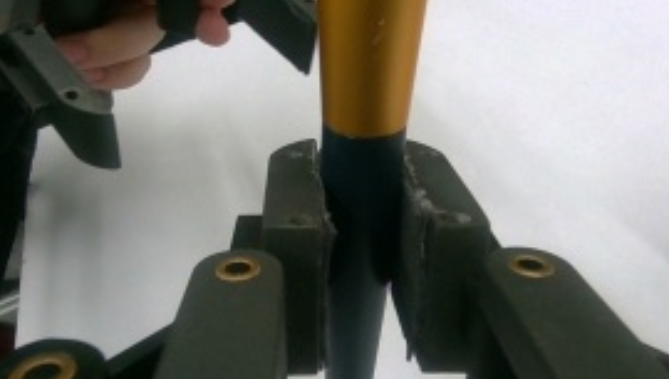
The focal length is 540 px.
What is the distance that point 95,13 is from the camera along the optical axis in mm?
223

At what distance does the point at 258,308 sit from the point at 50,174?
0.344m

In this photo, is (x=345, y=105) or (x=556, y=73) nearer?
(x=345, y=105)

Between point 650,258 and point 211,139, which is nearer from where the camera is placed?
point 650,258

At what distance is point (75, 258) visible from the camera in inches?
11.28

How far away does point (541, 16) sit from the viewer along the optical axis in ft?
1.218

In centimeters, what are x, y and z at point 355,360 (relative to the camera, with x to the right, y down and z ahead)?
(0.4, 3.5, 11.1)

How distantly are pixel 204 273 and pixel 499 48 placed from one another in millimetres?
323

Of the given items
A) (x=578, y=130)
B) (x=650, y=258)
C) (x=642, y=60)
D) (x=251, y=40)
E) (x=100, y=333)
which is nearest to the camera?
(x=650, y=258)

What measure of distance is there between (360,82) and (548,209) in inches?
7.40

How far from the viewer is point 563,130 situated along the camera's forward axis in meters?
0.281

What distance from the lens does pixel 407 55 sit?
0.262 ft

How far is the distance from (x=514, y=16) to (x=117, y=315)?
1.040 feet

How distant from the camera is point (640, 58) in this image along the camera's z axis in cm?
31.3

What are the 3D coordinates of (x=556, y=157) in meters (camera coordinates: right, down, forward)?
(0.108, -0.016, 0.268)

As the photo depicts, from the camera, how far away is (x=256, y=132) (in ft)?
1.112

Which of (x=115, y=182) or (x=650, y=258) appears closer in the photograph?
(x=650, y=258)

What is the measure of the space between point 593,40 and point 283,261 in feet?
1.056

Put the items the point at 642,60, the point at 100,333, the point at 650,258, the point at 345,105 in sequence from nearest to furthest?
the point at 345,105 < the point at 650,258 < the point at 100,333 < the point at 642,60

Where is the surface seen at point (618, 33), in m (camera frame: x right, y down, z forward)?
(0.173, -0.095, 0.337)

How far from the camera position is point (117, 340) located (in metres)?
0.238

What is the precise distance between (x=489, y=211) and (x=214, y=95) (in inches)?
8.69

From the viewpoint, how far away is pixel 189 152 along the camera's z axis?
337 mm
